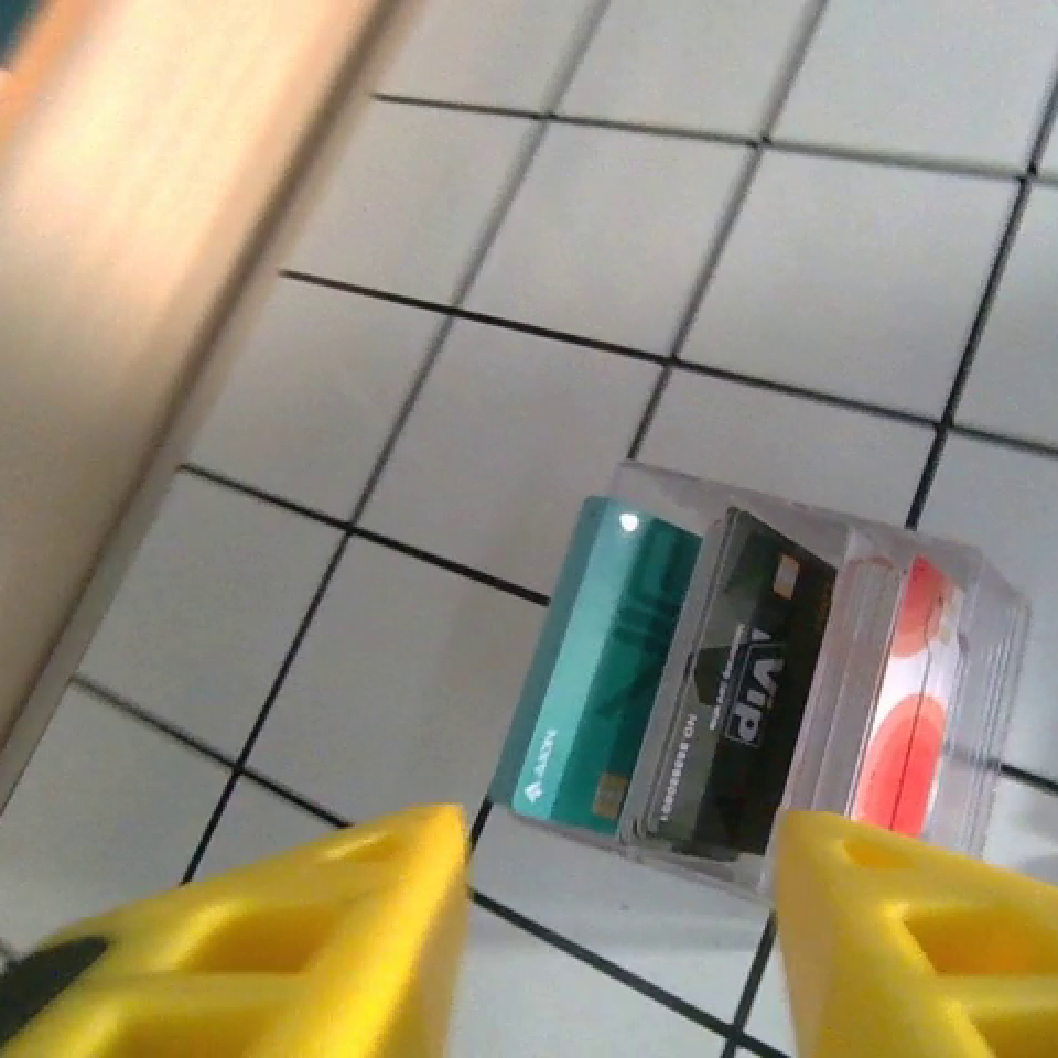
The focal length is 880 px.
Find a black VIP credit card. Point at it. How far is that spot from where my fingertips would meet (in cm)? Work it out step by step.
Where the fingertips would meet: pixel (619, 851), depth ≈ 9.4 cm
Black VIP credit card: pixel (735, 728), depth ≈ 23.2 cm
Ahead = object depth − fingertip depth = 23.2 − 9.4 = 13.8 cm
Right of the fingertips ≈ 3.3 cm
Down from the fingertips ≈ 1.8 cm
Total distance = √(ahead² + right² + down²) = √(13.8² + 3.3² + 1.8²) = 14.3 cm
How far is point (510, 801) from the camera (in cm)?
21.9
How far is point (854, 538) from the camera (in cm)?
23.1
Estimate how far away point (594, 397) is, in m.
0.331
